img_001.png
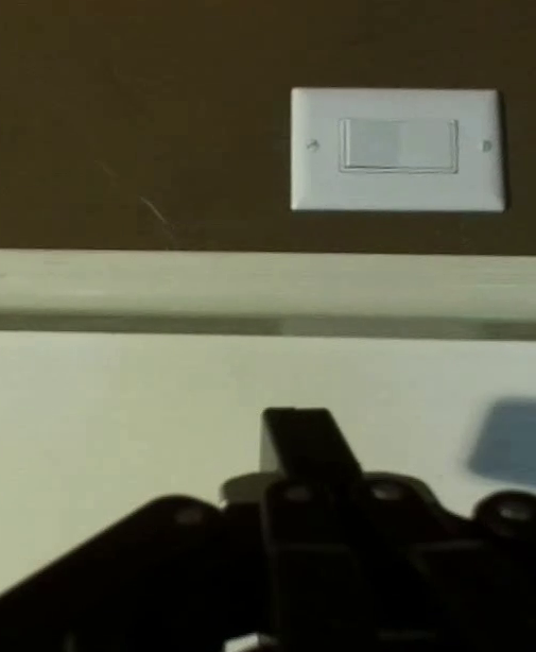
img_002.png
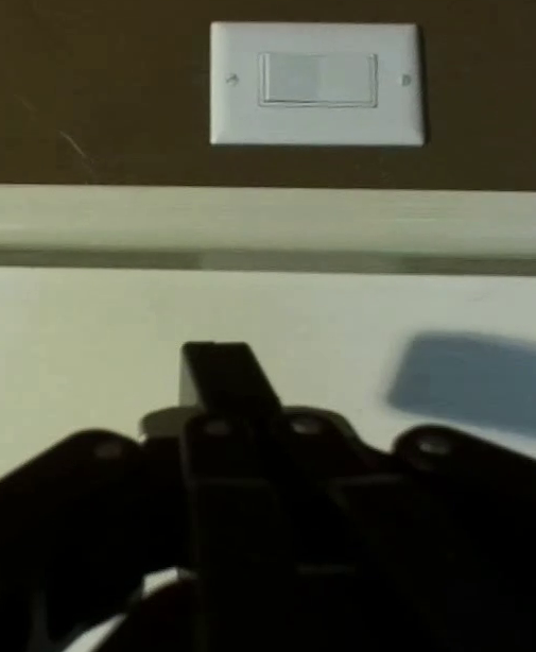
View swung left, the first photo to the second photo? No.
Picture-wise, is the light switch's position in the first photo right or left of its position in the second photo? Right.
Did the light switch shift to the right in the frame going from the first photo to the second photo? No.
